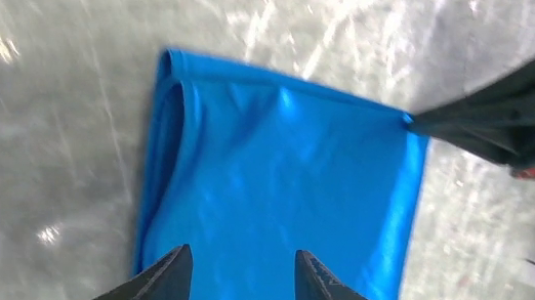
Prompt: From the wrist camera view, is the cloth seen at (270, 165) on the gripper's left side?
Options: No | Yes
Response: No

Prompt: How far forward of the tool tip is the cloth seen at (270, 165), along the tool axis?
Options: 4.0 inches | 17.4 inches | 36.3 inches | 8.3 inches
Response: 4.0 inches

